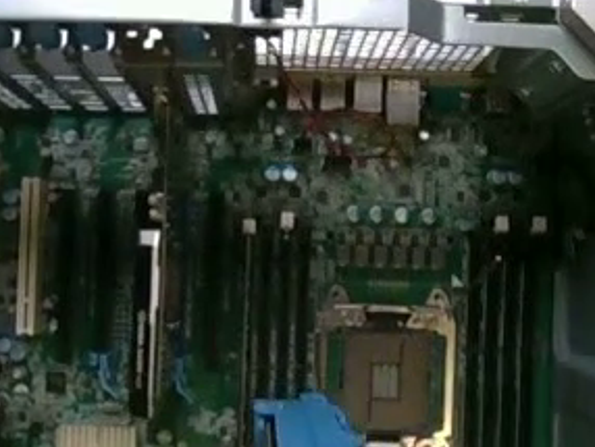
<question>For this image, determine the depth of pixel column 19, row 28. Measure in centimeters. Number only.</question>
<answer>33.9</answer>
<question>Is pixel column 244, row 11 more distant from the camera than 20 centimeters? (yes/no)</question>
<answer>Yes</answer>
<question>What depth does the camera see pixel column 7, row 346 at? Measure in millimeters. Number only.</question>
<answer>442</answer>
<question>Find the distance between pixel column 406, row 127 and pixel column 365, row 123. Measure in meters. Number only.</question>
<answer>0.024</answer>
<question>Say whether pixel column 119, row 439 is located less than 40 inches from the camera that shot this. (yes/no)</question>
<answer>Yes</answer>
